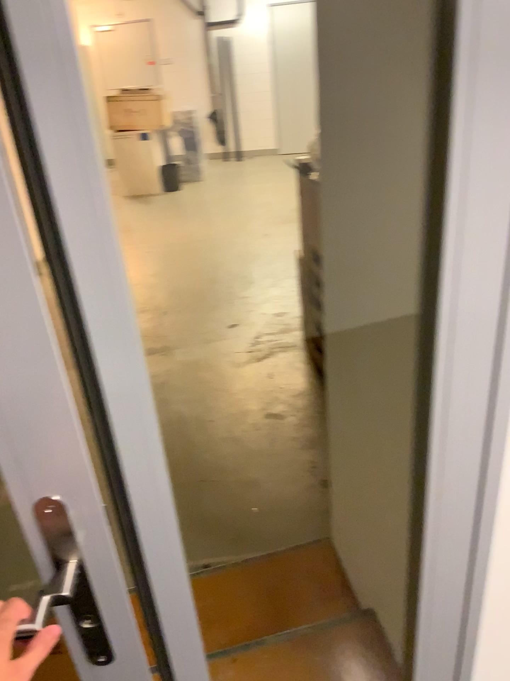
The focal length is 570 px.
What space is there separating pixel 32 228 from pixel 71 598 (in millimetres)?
430

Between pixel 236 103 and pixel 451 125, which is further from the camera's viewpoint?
pixel 236 103

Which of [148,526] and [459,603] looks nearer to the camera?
[148,526]

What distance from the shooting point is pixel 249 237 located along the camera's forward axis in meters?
2.97

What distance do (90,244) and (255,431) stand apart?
2.44 metres

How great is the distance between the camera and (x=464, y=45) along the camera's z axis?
2.14 ft

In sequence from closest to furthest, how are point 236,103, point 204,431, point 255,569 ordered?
point 255,569 → point 236,103 → point 204,431

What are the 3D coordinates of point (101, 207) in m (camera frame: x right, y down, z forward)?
(-0.17, -0.14, 0.64)

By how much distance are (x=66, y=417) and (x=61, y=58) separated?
0.39 m

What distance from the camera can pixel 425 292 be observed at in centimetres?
109

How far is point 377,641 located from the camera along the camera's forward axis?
5.44 ft

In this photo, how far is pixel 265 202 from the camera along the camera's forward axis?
2883 millimetres

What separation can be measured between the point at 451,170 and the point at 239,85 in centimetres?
216

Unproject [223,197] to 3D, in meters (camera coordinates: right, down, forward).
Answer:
(-0.15, -0.68, 2.85)

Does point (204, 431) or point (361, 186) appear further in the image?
point (204, 431)

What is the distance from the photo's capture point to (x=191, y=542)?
7.80 ft

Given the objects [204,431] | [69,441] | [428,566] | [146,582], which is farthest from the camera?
[204,431]

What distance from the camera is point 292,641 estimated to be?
5.56 feet

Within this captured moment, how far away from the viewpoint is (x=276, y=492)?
2.62 meters

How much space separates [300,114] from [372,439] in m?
1.82

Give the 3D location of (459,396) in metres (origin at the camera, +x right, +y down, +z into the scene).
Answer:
(0.31, 0.10, 0.86)

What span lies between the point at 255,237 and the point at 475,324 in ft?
7.46

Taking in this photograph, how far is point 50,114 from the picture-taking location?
0.60 m
